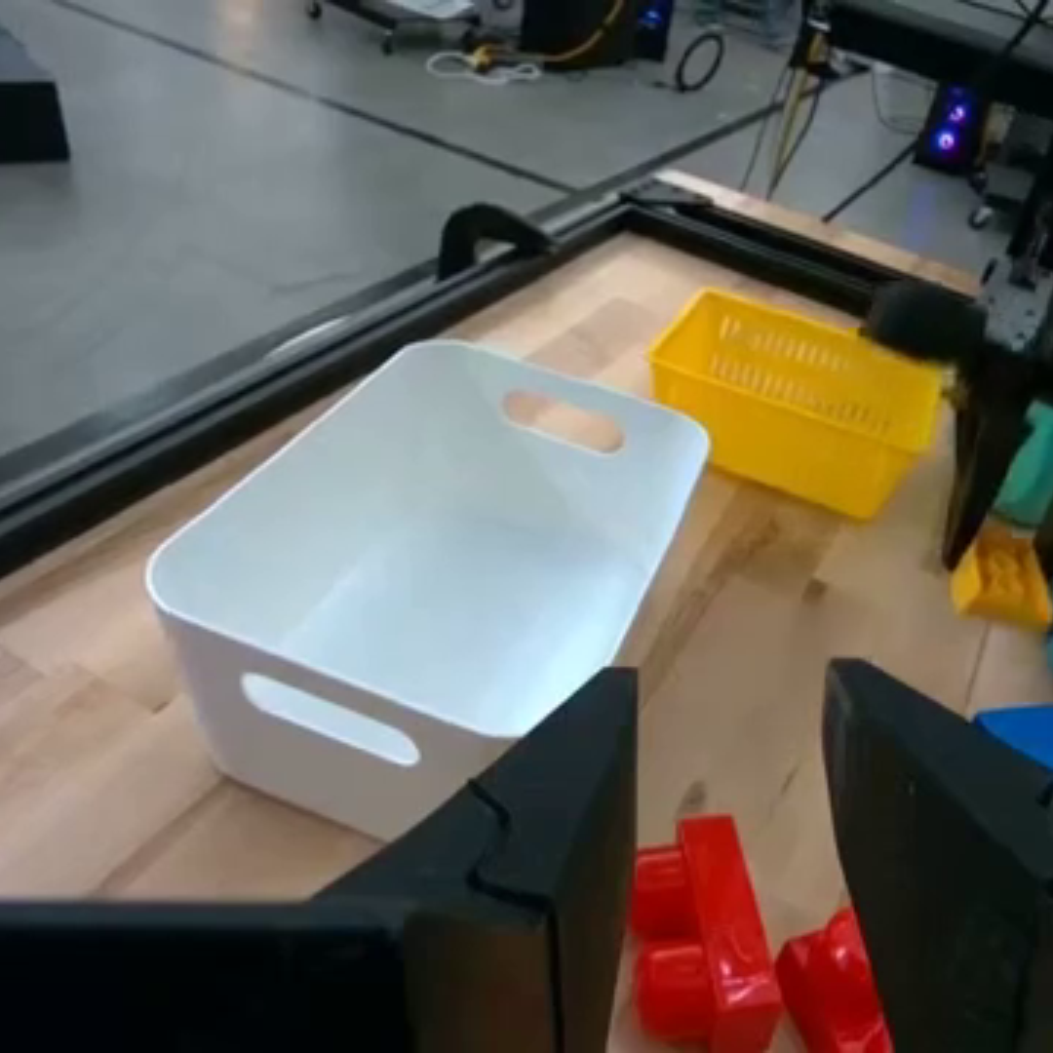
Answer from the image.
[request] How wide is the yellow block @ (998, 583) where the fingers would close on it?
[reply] Maybe 3.6 cm.
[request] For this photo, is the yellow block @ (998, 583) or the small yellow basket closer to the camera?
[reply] The yellow block is closer to the camera.
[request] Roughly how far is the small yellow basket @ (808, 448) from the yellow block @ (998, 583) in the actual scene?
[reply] ~13.7 cm
